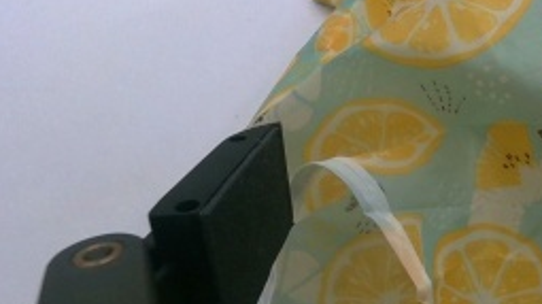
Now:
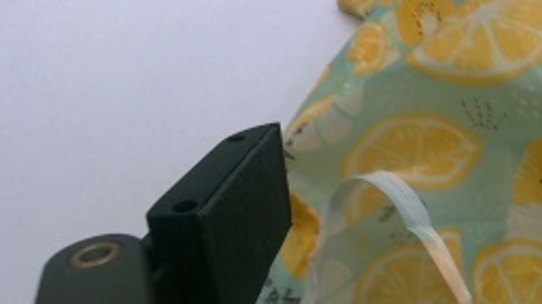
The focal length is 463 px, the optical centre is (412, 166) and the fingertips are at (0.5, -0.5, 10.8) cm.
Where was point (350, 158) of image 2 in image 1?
[312, 145]
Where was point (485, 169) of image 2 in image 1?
[447, 153]
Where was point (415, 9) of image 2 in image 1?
out of view
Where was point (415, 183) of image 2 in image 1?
[374, 169]
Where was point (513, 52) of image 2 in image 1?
[469, 32]
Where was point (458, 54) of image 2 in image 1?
[414, 35]
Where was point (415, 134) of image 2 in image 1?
[377, 121]
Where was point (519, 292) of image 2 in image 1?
[483, 278]
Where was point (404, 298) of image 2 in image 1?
[371, 288]
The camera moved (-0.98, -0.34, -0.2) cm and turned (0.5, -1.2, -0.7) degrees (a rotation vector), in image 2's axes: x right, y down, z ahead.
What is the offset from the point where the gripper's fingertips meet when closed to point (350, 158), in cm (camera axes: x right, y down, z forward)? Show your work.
In image 1: (312, 145)
Lens distortion: small
With the camera's turn undone = (312, 145) rotated by (-0.5, 1.2, 0.7) degrees = (322, 148)
Parallax in x = 322 - 350 = -28 px
Pixels from centre = 322 - 412 = -90 px
Depth = (focal length × move right - pixels from centre × move ahead) / parallax = (463 × (-0.98) - (-90) × (-0.2)) / (-28) = (-453.74 - 18) / (-28) = -471.74 / (-28) = 16.8 cm
Right of the camera = (x - centre x) × depth / focal length = (350 - 412) × 16.8 / 463 = -2.2 cm
Down from the camera = (y - centre y) × depth / focal length = (158 - 166) × 16.8 / 463 = -0.3 cm
Offset = (right, down, depth) - fingertips = (-2.2, -0.3, 16.8) - (0.5, -0.5, 10.8) = (-2.7, 0.2, 6.0) cm
Is that point where the fingertips would close? no
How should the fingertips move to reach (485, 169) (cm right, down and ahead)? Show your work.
In image 1: (447, 153)
Lens distortion: small
With the camera's turn undone = (447, 153) rotated by (-0.5, 1.2, 0.7) degrees = (457, 158)
Parallax in x = 457 - 485 = -28 px
Pixels from centre = 457 - 412 = 45 px
Depth = (focal length × move right - pixels from centre × move ahead) / parallax = (463 × (-0.98) - 45 × (-0.2)) / (-28) = (-453.74 - (-9)) / (-28) = -444.74 / (-28) = 15.9 cm
Right of the camera = (x - centre x) × depth / focal length = (485 - 412) × 15.9 / 463 = 2.5 cm
Down from the camera = (y - centre y) × depth / focal length = (169 - 166) × 15.9 / 463 = 0.1 cm
Offset = (right, down, depth) - fingertips = (2.5, 0.1, 15.9) - (0.5, -0.5, 10.8) = (2.0, 0.6, 5.1) cm
Is that point where the fingertips would close? no
